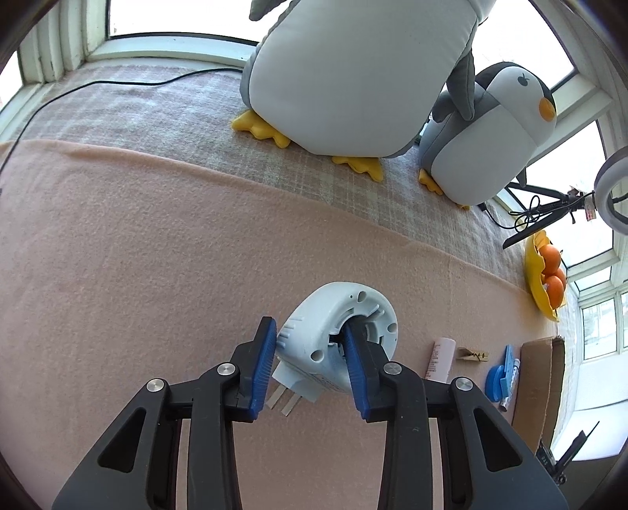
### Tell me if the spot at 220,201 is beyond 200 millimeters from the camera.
No

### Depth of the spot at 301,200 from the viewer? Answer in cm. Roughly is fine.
Around 18 centimeters

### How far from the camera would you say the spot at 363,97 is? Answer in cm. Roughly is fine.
Around 15 centimeters

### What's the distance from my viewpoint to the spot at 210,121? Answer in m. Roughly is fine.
Around 0.18 meters

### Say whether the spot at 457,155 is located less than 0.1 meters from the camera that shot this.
No

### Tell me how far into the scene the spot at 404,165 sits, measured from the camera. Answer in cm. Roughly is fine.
Around 26 centimeters

